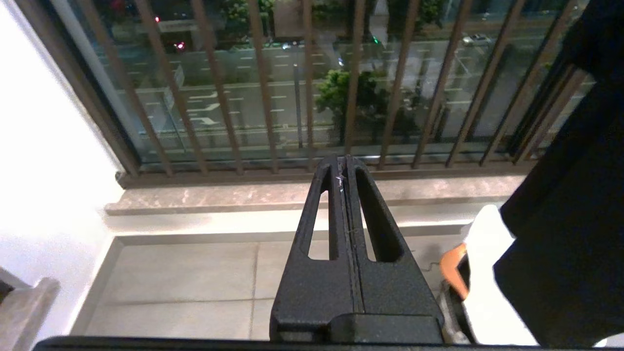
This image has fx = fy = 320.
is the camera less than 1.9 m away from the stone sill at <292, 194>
yes

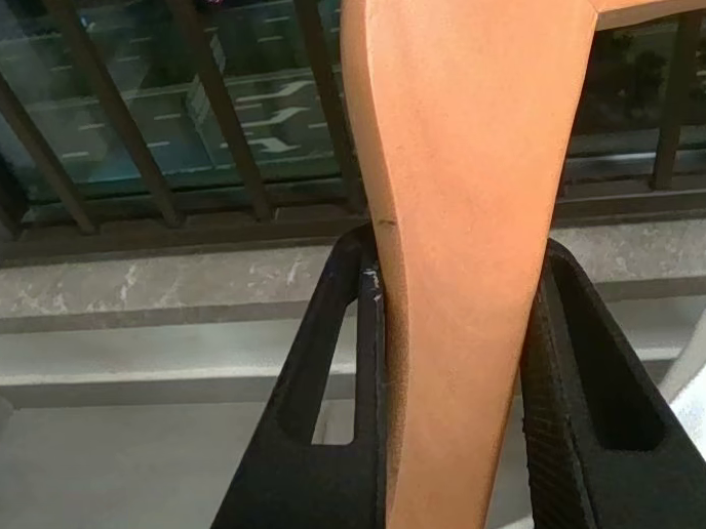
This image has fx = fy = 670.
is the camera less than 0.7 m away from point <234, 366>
no

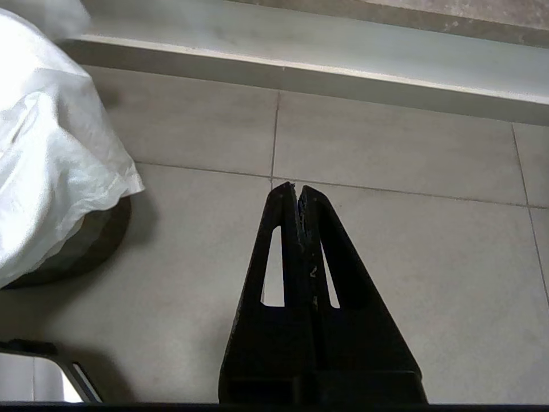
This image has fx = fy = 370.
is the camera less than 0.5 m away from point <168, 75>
no

